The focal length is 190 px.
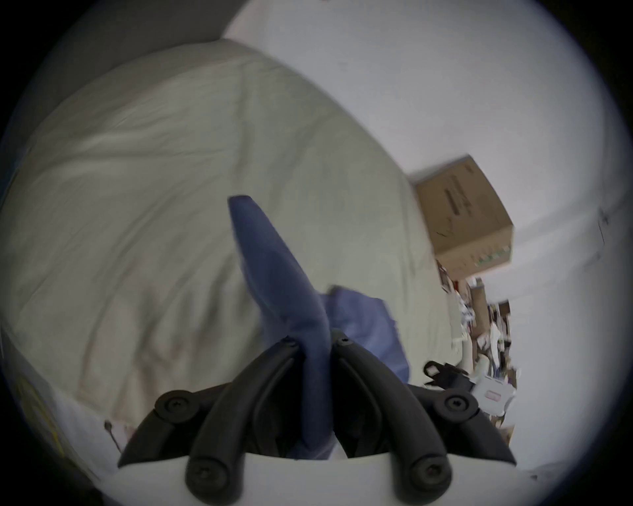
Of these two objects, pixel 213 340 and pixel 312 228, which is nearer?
pixel 213 340

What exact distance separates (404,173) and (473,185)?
0.466m

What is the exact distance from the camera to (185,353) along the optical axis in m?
0.151

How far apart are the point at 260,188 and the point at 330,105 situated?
27.27 inches

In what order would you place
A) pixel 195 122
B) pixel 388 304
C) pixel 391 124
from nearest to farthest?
pixel 195 122 → pixel 388 304 → pixel 391 124

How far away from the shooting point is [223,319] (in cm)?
19.4

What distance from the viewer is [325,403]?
0.242 feet

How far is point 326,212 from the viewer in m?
0.383

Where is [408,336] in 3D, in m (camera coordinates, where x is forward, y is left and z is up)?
(0.464, -0.263, -0.236)

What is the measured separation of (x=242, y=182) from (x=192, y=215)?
0.101 m

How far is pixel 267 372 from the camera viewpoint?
0.214 feet

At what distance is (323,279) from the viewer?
31.9cm

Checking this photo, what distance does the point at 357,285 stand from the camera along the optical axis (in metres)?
0.376

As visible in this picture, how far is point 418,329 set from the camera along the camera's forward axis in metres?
0.518

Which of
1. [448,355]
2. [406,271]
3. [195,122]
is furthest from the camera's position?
[448,355]

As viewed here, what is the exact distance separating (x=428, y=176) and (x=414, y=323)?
1.055 meters

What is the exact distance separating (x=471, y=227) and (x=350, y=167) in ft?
2.413

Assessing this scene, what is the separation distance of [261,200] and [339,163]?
317 millimetres

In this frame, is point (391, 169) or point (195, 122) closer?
point (195, 122)

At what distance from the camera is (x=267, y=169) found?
0.312 m

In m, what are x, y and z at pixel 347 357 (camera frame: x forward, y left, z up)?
(0.076, -0.014, -0.047)

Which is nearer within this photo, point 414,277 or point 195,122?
point 195,122

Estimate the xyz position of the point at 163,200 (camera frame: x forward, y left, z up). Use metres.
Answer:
(0.180, 0.194, 0.068)
